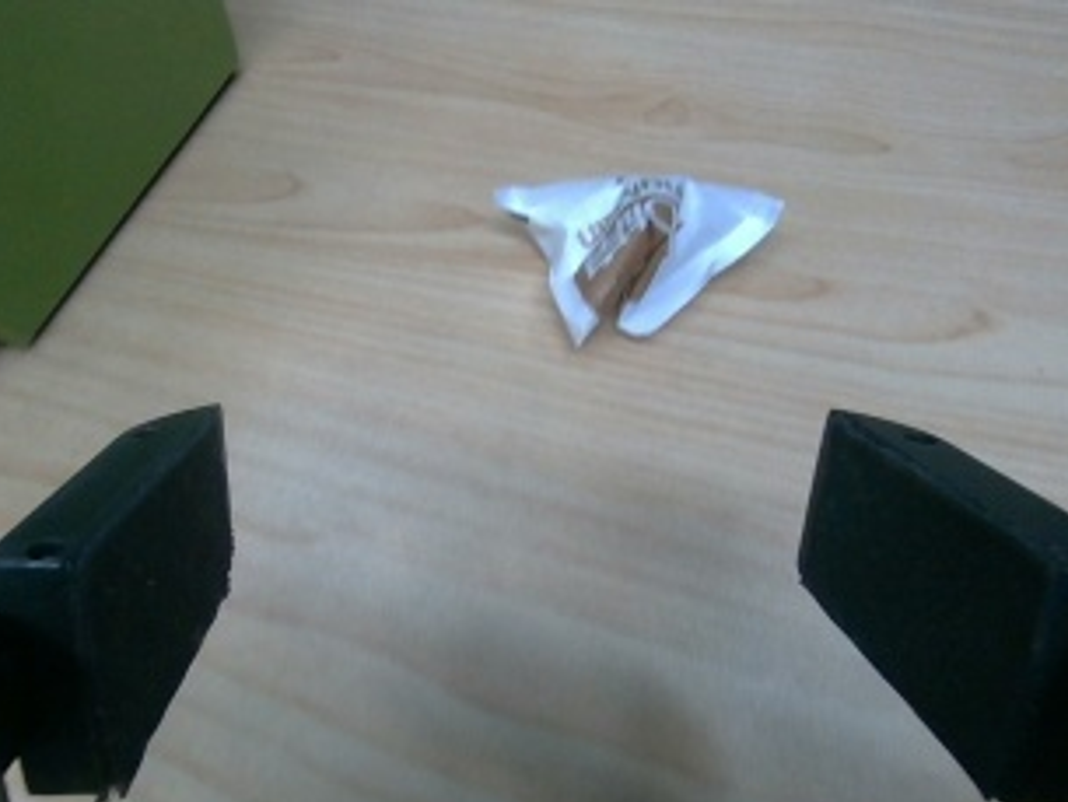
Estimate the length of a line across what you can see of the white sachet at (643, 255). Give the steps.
Physical size ≈ 3.4 cm
Edge pixels: (636, 175), (651, 332)
Size in the image = √((651 - 636)² + (332 - 175)²) = 158 px
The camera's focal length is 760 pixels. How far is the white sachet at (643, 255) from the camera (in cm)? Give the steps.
Distance from the camera = focal length · physical size / size in the image = 760 · 3.4 / 158 = 16.4 cm
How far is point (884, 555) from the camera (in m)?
0.083
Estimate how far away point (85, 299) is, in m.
0.185
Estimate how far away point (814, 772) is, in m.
0.117
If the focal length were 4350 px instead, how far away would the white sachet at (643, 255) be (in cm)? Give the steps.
Distance from the camera = focal length · physical size / size in the image = 4350 · 3.4 / 158 = 93.6 cm
